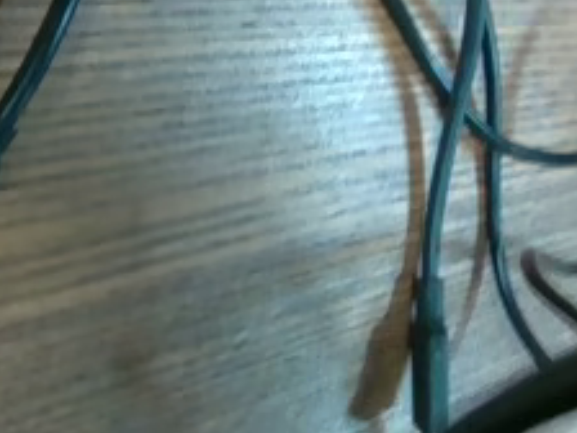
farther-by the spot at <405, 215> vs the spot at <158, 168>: 4.3 centimeters
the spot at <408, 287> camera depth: 19.2 centimeters
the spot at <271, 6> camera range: 15.4 centimeters
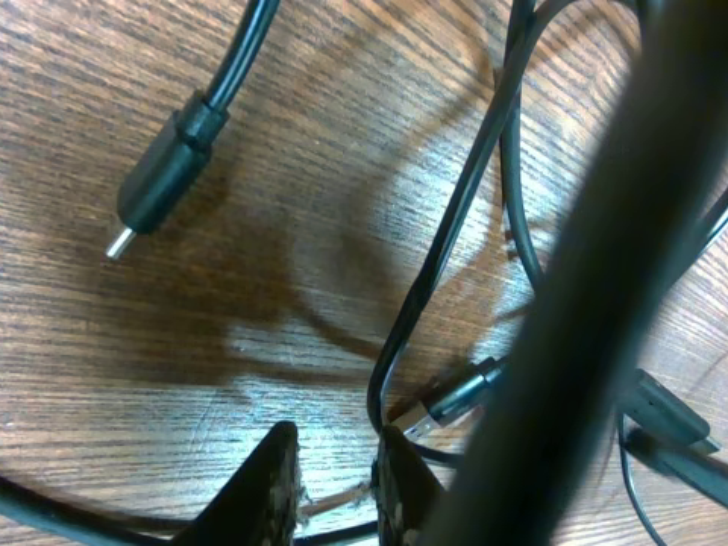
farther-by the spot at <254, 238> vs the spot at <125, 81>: 2.1 centimeters
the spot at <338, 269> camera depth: 10.6 centimeters
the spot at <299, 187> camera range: 9.4 centimeters
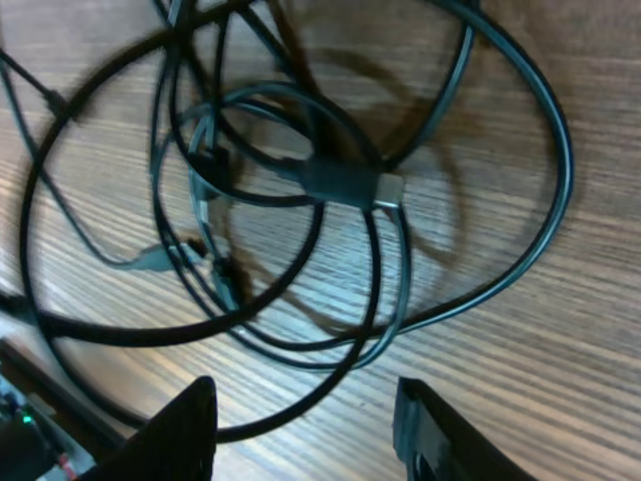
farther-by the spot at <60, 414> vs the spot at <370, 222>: 24.6 centimeters
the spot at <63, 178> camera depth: 24.9 centimeters
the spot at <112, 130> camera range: 20.2 centimeters
